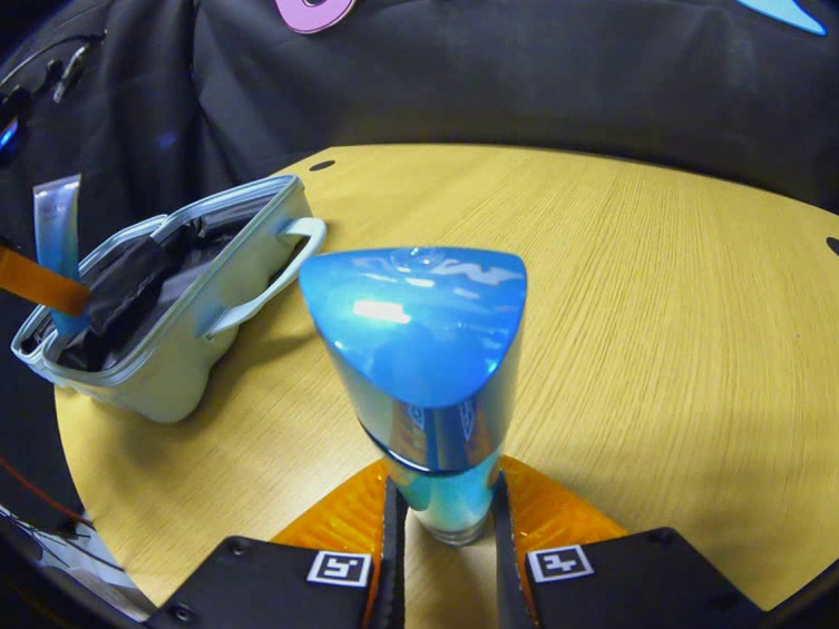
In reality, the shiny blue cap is three centimetres wide.
